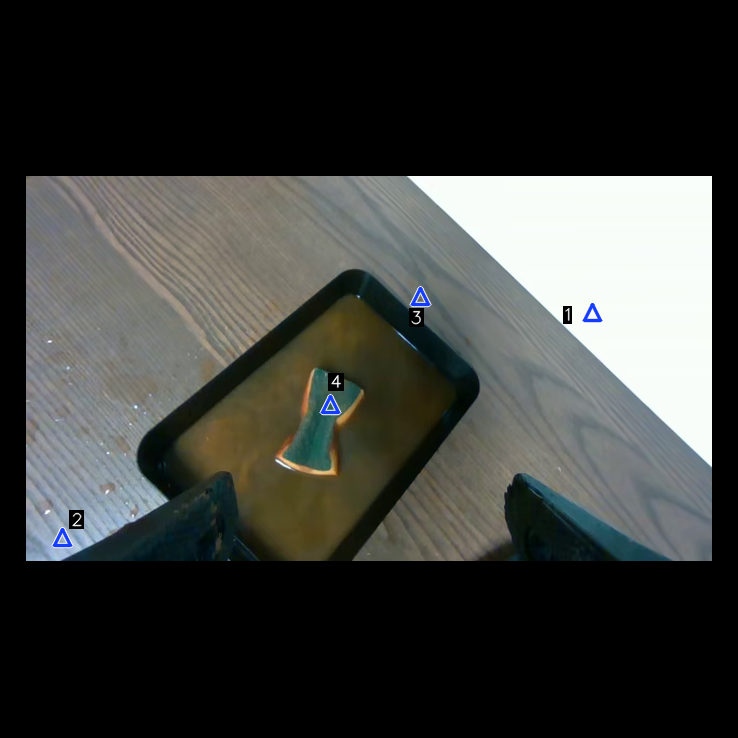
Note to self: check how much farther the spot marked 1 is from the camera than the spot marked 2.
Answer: Just about 151 mm.
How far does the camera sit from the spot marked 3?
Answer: Close to 421 mm.
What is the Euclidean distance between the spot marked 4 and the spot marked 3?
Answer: Looks like 184 mm.
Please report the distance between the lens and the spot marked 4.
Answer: Estimated at 322 mm.
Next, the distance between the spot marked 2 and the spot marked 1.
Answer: 567 mm or so.
